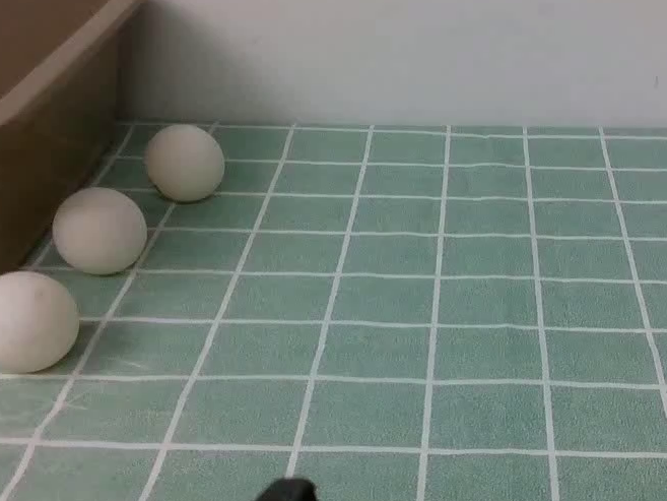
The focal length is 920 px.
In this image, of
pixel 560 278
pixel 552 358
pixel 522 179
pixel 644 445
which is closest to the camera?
pixel 644 445

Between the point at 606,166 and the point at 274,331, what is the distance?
0.787 feet

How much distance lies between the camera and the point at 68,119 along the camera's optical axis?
49.4 cm

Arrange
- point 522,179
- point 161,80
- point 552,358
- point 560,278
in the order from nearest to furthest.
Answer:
point 552,358, point 560,278, point 522,179, point 161,80

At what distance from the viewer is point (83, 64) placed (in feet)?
1.517

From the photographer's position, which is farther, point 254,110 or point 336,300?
point 254,110

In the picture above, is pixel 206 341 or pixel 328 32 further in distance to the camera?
pixel 328 32

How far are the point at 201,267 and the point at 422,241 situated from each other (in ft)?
0.360

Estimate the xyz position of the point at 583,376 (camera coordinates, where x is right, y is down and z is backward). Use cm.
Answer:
(10.3, 5.2, -37.0)

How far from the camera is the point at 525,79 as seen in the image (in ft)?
1.880

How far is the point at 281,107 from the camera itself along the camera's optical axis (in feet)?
1.977

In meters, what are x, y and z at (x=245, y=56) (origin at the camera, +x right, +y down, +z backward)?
(-0.052, -0.118, -0.588)

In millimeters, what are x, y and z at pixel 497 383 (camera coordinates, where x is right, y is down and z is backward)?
(67, 54, -370)

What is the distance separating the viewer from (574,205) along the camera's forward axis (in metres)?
0.496

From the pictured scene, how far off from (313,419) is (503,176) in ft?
0.750

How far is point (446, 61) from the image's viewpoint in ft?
1.883

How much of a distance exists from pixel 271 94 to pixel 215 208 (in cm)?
11.7

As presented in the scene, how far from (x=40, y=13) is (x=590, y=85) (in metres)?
0.325

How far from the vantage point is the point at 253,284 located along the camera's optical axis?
44.6 cm

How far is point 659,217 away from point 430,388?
19.0 centimetres

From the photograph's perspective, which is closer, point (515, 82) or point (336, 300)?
point (336, 300)

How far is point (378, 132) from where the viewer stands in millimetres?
592

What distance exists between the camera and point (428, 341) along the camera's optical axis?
0.398 m
